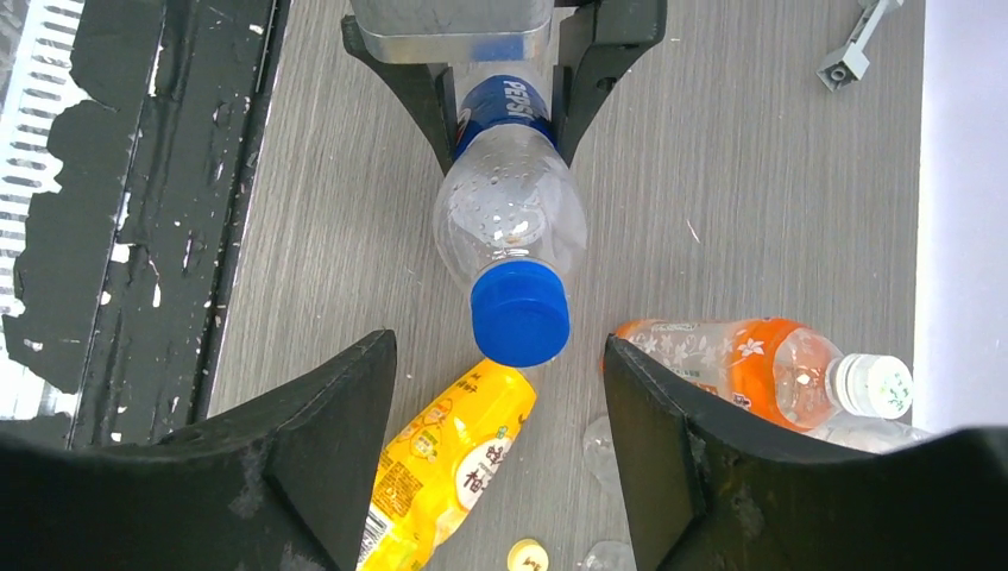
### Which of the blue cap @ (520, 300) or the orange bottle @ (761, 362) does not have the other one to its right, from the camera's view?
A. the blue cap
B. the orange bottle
B

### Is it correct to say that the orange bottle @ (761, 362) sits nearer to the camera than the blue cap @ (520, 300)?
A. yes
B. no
B

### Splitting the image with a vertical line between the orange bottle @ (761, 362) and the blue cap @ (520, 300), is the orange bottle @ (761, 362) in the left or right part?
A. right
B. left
A

